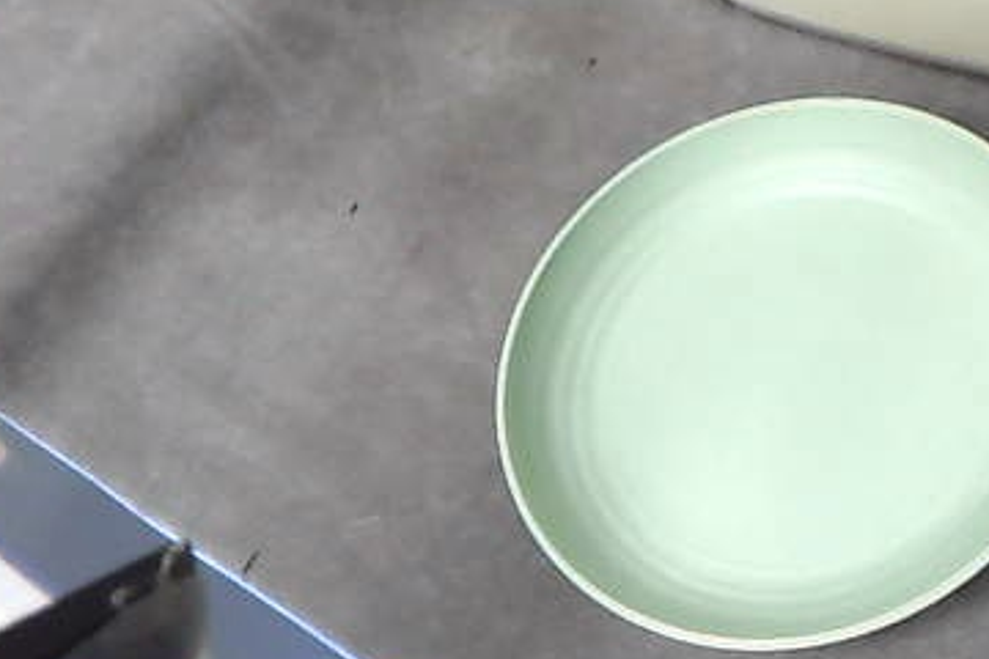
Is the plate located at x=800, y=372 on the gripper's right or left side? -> right
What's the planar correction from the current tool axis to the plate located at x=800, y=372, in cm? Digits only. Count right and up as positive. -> 5.5, -9.3
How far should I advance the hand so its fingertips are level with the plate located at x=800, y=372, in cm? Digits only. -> 27.7
